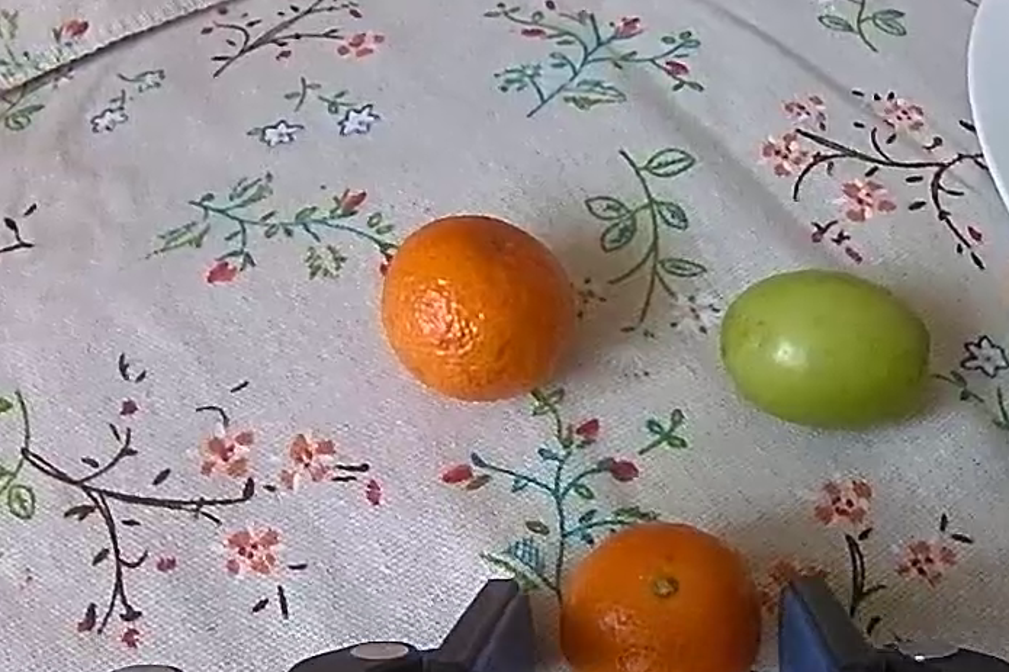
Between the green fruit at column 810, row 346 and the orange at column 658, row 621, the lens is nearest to the orange.
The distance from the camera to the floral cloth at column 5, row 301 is 19.9cm.
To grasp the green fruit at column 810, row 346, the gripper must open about 3.6cm.
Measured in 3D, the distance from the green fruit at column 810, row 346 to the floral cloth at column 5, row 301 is 16.6cm.
